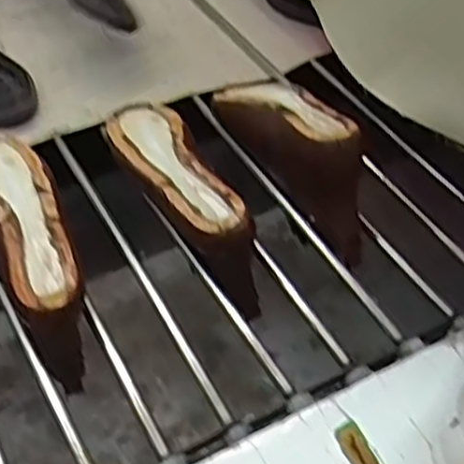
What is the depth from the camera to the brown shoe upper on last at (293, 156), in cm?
76.8
